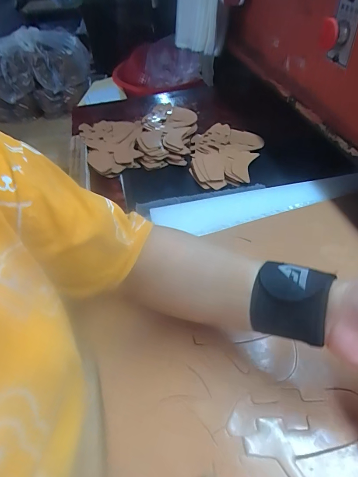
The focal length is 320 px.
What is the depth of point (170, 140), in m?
0.68
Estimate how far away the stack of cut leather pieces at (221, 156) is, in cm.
64.9
